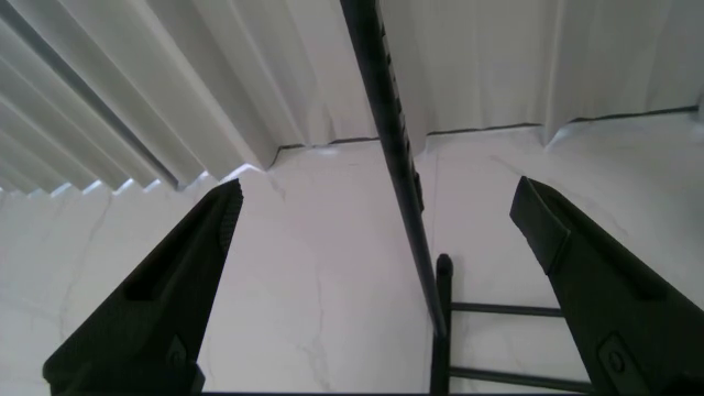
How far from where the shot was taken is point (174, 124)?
1181 millimetres

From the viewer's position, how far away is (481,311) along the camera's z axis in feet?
2.577

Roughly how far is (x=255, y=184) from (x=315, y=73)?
1.436 ft

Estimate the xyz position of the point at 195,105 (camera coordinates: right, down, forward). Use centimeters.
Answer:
(-49.8, -30.8, 114.6)

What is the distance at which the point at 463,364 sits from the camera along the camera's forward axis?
0.735m

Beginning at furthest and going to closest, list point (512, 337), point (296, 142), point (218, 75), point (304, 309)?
point (296, 142) → point (218, 75) → point (304, 309) → point (512, 337)

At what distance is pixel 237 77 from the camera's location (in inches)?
44.41

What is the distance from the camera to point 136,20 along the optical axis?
0.956m

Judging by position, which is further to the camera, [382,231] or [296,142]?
[296,142]

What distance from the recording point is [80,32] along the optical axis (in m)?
1.000

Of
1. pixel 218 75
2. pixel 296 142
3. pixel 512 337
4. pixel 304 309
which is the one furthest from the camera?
pixel 296 142

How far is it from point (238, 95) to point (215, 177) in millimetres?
338

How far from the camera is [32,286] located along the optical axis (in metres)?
1.281

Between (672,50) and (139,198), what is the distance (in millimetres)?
1766

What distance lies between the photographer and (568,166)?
954 mm

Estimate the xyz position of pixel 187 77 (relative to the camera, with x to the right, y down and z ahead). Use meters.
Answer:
(-0.478, -0.363, 1.046)

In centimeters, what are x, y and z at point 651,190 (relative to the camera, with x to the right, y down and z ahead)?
(72.8, -2.3, 84.7)

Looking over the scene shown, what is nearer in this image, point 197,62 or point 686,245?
point 686,245

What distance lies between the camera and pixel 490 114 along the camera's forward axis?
108.8 centimetres

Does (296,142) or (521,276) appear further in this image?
(296,142)

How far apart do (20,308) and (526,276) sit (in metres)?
1.616

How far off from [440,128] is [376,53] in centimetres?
99.1

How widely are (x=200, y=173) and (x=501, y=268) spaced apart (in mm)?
1108
